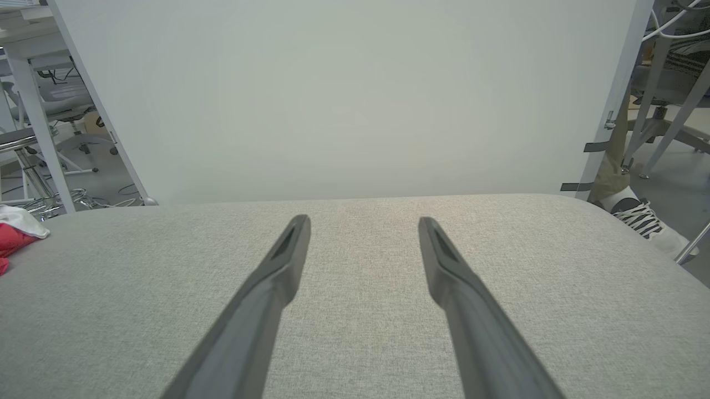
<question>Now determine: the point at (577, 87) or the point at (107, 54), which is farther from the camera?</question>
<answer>point at (107, 54)</answer>
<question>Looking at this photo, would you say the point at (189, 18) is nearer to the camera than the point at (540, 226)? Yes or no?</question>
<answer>no</answer>
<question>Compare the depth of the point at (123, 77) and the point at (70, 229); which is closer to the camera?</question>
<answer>point at (70, 229)</answer>
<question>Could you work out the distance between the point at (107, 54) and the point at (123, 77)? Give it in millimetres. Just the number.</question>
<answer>60</answer>
